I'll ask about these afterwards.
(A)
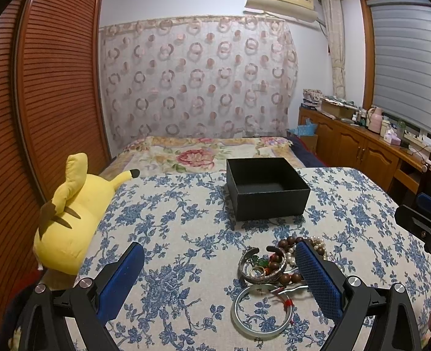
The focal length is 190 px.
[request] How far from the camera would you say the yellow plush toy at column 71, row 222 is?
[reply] 0.42 m
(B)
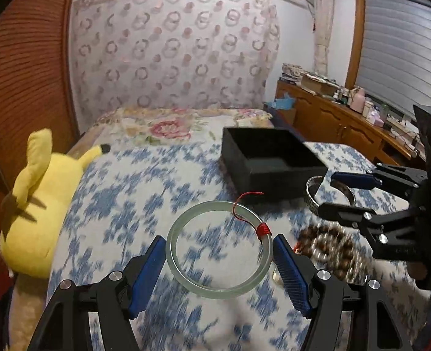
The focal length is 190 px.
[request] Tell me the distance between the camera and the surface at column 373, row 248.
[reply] 0.09 m
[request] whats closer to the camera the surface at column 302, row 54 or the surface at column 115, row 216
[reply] the surface at column 115, row 216
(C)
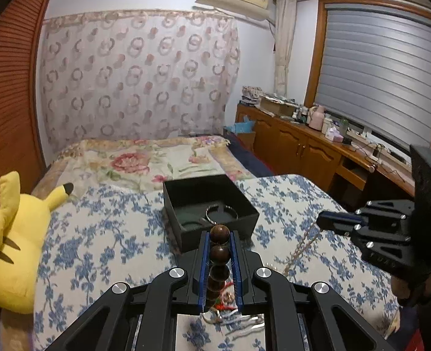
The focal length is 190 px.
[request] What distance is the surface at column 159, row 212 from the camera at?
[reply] 0.34 m
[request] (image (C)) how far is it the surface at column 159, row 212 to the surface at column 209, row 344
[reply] 0.25 m
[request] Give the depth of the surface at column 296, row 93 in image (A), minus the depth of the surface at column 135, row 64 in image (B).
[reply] 0.49 m
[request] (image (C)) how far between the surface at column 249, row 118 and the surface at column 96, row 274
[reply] 2.20 m
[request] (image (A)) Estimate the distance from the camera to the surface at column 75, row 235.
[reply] 0.40 m
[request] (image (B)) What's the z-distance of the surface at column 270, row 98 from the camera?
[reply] 2.23 m
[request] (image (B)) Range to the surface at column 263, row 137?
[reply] 0.33 m
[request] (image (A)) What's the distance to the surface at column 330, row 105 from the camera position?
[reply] 1.59 m
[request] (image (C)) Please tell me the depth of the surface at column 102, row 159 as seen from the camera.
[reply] 1.08 m
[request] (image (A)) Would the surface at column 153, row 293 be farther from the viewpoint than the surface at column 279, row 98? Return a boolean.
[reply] false
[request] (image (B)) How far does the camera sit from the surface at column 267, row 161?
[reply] 0.34 m
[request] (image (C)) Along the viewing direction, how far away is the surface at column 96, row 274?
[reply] 0.20 m
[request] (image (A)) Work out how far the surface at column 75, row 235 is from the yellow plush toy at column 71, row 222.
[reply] 0.05 m
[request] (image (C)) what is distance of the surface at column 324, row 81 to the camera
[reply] 1.64 m
